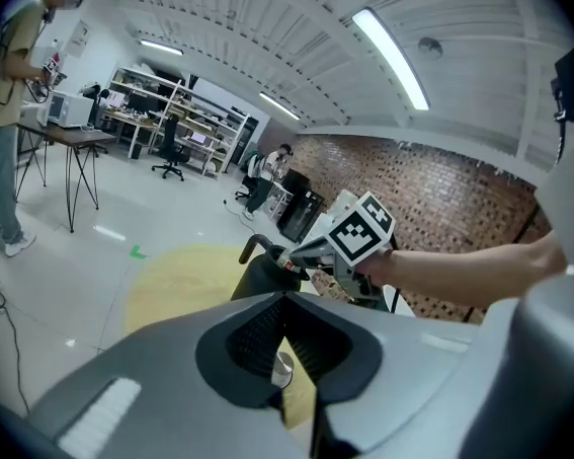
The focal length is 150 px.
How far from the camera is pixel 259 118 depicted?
4.330 m

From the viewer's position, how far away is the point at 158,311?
0.848 ft

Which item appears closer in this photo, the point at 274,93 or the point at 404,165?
the point at 404,165

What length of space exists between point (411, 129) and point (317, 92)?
199.3 cm

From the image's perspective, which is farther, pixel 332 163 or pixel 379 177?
pixel 332 163

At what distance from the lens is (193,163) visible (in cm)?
350.9

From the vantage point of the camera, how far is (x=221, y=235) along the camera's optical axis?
1.939 metres

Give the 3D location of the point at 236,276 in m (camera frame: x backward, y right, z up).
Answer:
(-0.483, -0.166, -0.155)

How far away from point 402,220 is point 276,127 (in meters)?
4.746

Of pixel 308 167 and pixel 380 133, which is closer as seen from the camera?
pixel 380 133

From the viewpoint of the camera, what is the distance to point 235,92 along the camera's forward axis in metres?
3.340

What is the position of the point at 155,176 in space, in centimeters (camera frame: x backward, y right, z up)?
(-213.9, -234.3, 90.8)

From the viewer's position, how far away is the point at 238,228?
2.347m

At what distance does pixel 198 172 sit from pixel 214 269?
13.187 ft

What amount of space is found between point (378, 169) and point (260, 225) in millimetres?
2226

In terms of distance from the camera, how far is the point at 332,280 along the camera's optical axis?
1786mm

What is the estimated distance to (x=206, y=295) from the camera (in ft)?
1.198

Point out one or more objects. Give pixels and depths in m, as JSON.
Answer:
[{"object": "teapot", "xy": [255, 281], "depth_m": 0.308}]
